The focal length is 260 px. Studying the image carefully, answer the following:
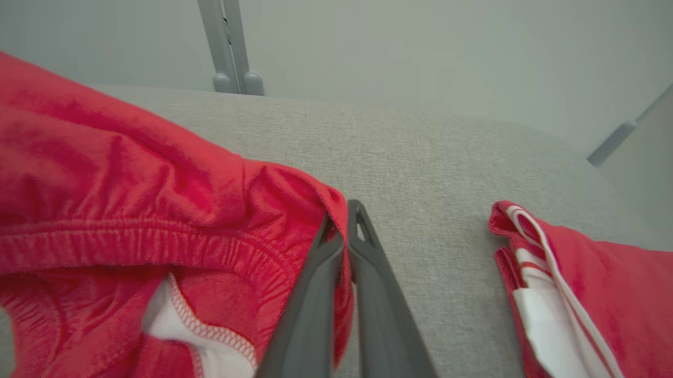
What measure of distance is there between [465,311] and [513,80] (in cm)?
61.1

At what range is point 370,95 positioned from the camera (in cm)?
60.9

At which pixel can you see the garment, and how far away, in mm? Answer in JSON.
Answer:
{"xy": [131, 209], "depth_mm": 121}

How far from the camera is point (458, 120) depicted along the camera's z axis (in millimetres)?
293

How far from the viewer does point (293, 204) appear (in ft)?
0.444

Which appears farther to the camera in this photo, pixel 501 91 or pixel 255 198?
pixel 501 91

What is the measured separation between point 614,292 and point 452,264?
0.092m

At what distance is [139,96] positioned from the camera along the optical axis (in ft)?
0.902

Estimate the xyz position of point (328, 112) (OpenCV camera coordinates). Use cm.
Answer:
(-0.8, -8.1, 27.7)

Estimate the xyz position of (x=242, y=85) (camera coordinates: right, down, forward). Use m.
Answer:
(-0.220, -0.241, 0.602)

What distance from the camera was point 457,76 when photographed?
1.856ft

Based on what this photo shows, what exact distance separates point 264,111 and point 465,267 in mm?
229

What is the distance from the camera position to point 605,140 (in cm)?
66.3

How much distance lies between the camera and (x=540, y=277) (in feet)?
0.449

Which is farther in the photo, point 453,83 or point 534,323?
point 453,83

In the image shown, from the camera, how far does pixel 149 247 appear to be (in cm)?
12.5

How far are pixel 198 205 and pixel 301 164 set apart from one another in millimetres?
94

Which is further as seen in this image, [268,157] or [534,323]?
[268,157]
